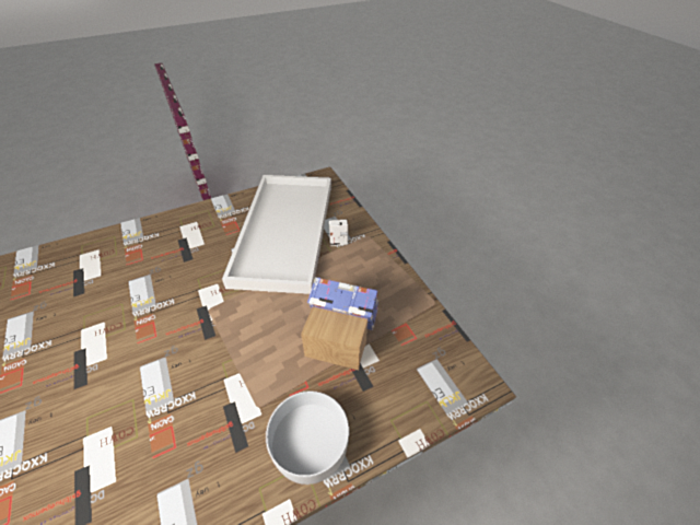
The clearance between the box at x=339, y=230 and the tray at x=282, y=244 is 1.9cm.
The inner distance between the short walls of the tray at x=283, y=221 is 33.5cm.
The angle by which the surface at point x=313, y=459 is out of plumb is 90 deg.
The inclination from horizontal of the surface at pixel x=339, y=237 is 90 deg.
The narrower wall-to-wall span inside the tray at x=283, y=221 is 15.8cm.
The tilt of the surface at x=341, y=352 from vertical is 0 deg.
